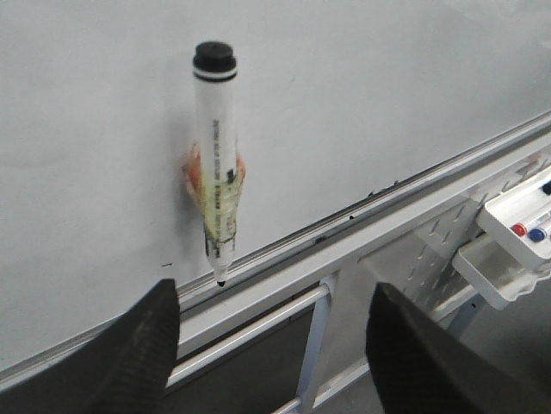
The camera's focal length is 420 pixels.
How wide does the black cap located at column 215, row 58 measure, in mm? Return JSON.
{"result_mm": 14}
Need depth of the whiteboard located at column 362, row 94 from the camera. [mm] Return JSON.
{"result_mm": 234}
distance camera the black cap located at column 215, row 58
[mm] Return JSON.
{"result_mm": 142}
